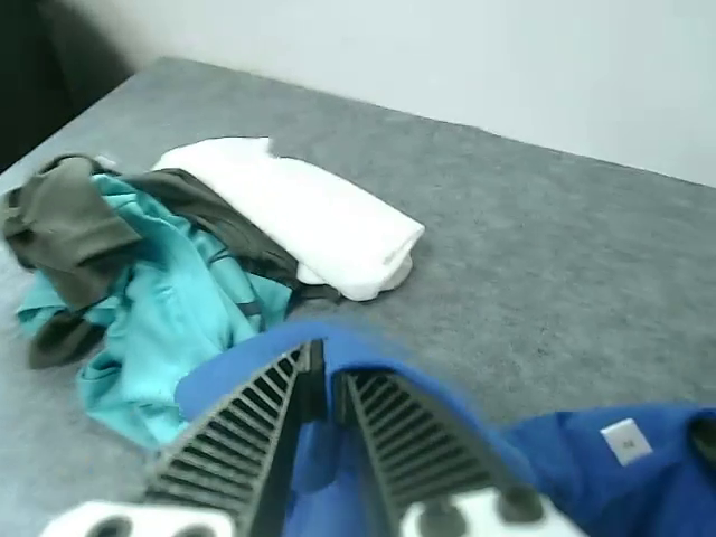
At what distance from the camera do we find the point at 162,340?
312mm

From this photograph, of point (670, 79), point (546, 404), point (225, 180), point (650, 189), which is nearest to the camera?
point (546, 404)

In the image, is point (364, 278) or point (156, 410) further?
point (364, 278)

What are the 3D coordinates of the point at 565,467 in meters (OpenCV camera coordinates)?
(0.082, 0.077, 0.198)

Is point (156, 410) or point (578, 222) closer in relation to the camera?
point (156, 410)

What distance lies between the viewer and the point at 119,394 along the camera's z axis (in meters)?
0.319

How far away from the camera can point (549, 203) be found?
0.438m

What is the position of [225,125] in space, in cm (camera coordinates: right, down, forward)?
(-13.2, -14.5, 51.0)

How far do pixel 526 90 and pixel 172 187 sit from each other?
0.320 metres

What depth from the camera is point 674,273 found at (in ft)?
1.273

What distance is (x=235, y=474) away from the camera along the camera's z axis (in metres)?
0.086

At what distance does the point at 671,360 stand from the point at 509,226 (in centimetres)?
15.1

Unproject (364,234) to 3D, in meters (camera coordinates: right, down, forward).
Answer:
(0.006, -0.025, 0.355)

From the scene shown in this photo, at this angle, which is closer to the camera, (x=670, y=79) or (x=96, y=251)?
(x=96, y=251)

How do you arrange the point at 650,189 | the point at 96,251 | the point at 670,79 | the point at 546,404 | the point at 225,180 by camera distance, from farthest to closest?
the point at 650,189
the point at 670,79
the point at 225,180
the point at 546,404
the point at 96,251

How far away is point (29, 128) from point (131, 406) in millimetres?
400

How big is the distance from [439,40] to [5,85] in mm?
431

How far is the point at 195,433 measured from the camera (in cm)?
9.5

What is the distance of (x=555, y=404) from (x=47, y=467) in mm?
315

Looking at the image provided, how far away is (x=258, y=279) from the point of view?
354 mm

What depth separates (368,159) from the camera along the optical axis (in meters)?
0.476

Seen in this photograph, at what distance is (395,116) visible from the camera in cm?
51.8

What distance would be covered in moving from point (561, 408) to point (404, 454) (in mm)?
267
